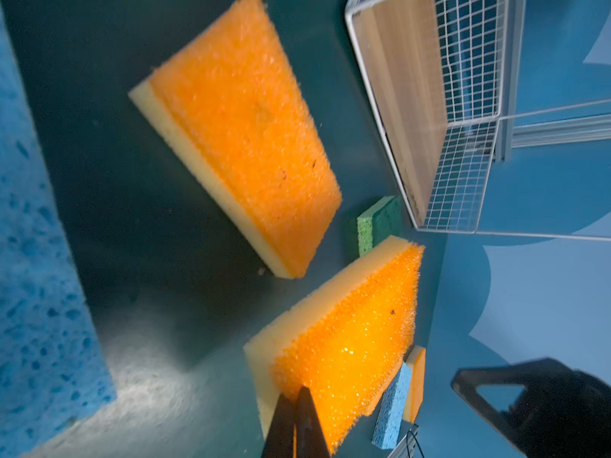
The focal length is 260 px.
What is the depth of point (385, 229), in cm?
25.6
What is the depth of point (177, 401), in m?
0.13
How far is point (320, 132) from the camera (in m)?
0.19
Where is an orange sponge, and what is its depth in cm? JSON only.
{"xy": [333, 347], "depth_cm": 10.4}
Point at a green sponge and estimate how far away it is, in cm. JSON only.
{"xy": [379, 221], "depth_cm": 24.2}
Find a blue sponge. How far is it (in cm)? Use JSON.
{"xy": [22, 376], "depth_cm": 7.6}
